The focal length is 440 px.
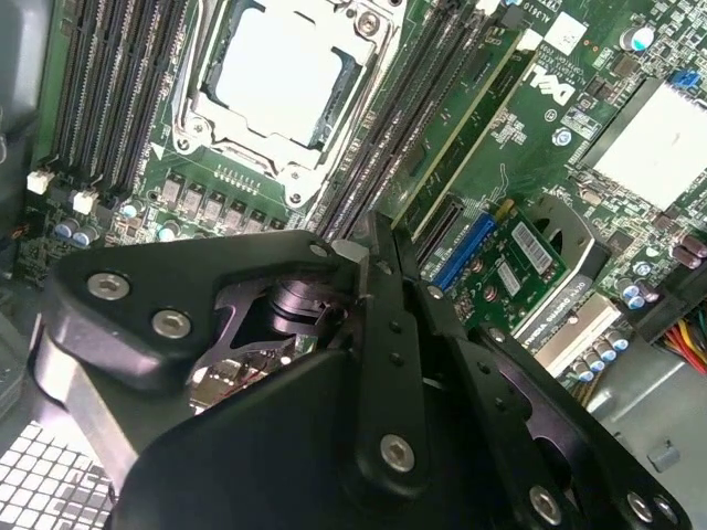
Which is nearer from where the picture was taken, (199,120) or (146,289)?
(146,289)

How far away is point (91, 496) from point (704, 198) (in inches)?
17.15

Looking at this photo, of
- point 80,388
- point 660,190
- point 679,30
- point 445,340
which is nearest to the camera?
point 80,388

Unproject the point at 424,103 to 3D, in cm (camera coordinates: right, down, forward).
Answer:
(3.1, -6.8, 18.6)

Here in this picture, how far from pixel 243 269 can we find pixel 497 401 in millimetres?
60

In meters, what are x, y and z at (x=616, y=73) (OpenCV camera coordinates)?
(0.109, -0.078, 0.179)

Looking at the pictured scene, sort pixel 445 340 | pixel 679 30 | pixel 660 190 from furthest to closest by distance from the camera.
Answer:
pixel 660 190
pixel 679 30
pixel 445 340

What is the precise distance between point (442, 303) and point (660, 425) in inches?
6.80

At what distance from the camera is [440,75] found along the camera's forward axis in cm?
18.0

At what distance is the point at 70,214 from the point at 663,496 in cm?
25.3

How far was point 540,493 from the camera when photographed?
0.069m

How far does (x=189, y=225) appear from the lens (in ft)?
0.720

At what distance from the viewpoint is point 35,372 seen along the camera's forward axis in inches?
3.04

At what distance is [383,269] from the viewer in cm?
13.3

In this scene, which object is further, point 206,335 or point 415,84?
point 415,84

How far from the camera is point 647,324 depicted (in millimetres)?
227

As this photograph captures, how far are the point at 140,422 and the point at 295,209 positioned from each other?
0.513 feet

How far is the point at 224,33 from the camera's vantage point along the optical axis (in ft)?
0.560

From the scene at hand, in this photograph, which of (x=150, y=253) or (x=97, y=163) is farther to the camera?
(x=97, y=163)

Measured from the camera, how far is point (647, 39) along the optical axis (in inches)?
6.58

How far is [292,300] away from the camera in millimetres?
113

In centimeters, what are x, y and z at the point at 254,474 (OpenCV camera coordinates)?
(-1.3, 2.9, 6.0)

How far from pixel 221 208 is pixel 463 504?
0.175 meters
